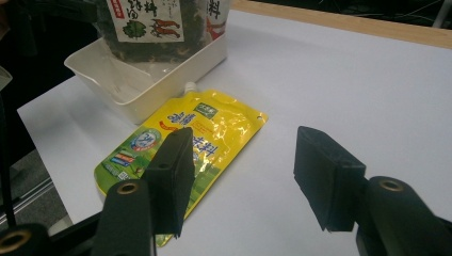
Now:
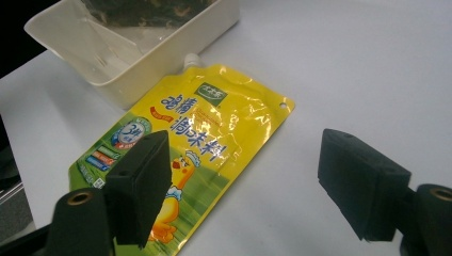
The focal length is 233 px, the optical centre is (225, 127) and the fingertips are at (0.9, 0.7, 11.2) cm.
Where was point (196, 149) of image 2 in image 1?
[196, 149]
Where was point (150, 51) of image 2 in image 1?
[160, 80]
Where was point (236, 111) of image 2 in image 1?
[224, 122]
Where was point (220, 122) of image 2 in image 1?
[213, 130]
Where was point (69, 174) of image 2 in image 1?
[96, 171]
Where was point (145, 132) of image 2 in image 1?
[156, 139]
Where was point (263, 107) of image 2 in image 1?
[245, 119]
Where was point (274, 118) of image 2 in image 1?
[253, 127]
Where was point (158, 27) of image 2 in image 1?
[163, 62]
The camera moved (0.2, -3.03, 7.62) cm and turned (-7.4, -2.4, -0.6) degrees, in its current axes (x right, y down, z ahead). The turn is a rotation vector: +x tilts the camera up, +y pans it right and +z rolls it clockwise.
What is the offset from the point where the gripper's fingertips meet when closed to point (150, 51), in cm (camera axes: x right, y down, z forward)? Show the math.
Same point in image 1: (160, 80)
Lens distortion: small
With the camera's turn undone = (160, 80) rotated by (7.4, 2.4, 0.6) degrees = (169, 48)
Disparity in x = 169 - 150 = 19 px
Pixels from centre = 169 - 225 = -56 px
Depth = (focal length * move right - pixels from centre * move ahead) / disparity = (233 * 0.2 - (-56) * 7.62) / 19 = (46.6 - (-426.72)) / 19 = 473.32 / 19 = 24.9 cm
Right of the camera = (x - centre x) * depth / focal length = (150 - 225) * 24.9 / 233 = -8.0 cm
Down from the camera = (y - centre y) * depth / focal length = (51 - 127) * 24.9 / 233 = -8.1 cm
Offset = (right, down, depth) - fingertips = (-8.0, -8.1, 24.9) - (0.9, 0.7, 11.2) = (-8.9, -8.8, 13.7) cm
If I closed now, would that point be between the fingertips? no
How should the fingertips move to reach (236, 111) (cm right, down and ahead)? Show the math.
Same point in image 1: (224, 122)
Lens distortion: small
With the camera's turn undone = (224, 122) rotated by (7.4, 2.4, 0.6) degrees = (234, 92)
Disparity in y = 92 - 111 = -19 px
Pixels from centre = 92 - 127 = -35 px
Depth = (focal length * move down - pixels from centre * move ahead) / disparity = (233 * (-3.03) - (-35) * 7.62) / (-19) = (-705.99 - (-266.7)) / (-19) = -439.29 / (-19) = 23.1 cm
Right of the camera = (x - centre x) * depth / focal length = (236 - 225) * 23.1 / 233 = 1.1 cm
Down from the camera = (y - centre y) * depth / focal length = (111 - 127) * 23.1 / 233 = -1.6 cm
Offset = (right, down, depth) - fingertips = (1.1, -1.6, 23.1) - (0.9, 0.7, 11.2) = (0.2, -2.3, 11.9) cm
If I closed now, would that point be between the fingertips? no
